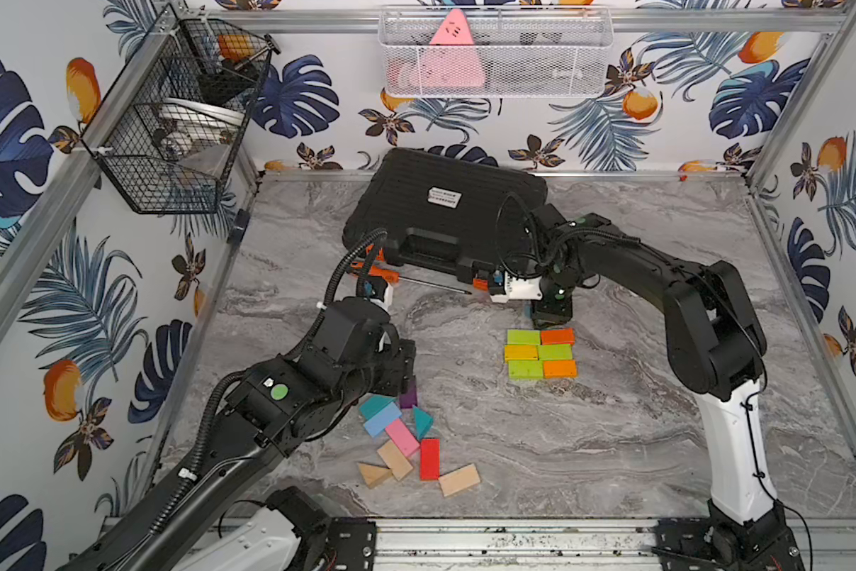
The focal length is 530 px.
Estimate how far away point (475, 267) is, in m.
1.003
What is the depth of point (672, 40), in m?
1.003
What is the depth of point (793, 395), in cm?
91.3
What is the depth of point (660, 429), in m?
0.877
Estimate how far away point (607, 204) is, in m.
1.181
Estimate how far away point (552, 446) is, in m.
0.862
